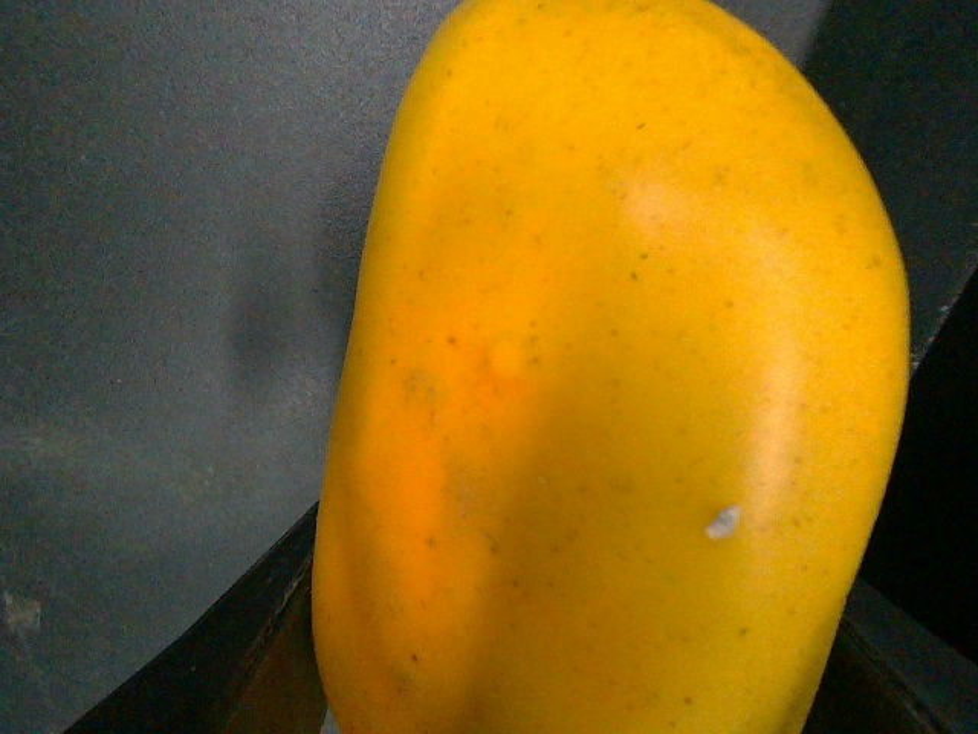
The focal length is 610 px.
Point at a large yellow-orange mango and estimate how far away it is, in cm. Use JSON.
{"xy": [612, 398], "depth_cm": 5.7}
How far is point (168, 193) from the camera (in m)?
0.114
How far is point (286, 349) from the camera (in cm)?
12.7
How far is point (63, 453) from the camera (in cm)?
13.5
